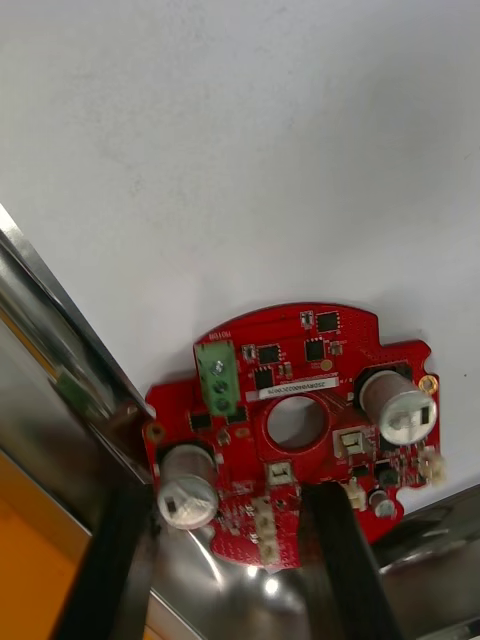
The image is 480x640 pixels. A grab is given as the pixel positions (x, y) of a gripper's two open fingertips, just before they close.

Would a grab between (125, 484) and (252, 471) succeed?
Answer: Yes

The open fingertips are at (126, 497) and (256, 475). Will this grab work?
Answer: Yes

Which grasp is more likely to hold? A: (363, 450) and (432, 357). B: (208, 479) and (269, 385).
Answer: A

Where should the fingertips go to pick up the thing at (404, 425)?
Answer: [[342, 445], [438, 354]]

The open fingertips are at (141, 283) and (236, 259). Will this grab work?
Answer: No

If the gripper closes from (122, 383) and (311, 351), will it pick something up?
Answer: Yes

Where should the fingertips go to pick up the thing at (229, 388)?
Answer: [[157, 379], [275, 365]]

